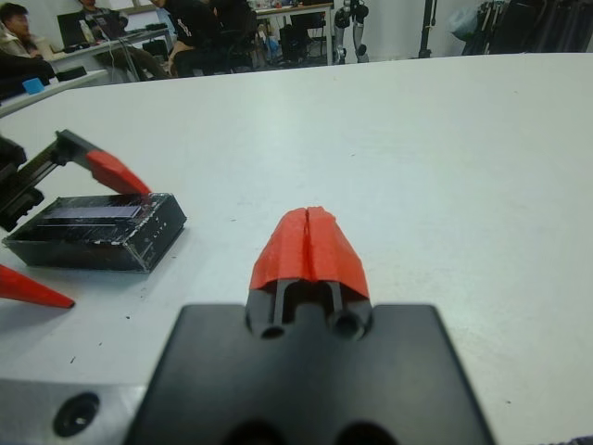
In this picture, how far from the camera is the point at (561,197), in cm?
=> 18.6cm
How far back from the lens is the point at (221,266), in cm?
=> 17.5cm
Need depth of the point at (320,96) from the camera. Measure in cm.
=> 42.5cm
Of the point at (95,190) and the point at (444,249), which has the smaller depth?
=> the point at (444,249)
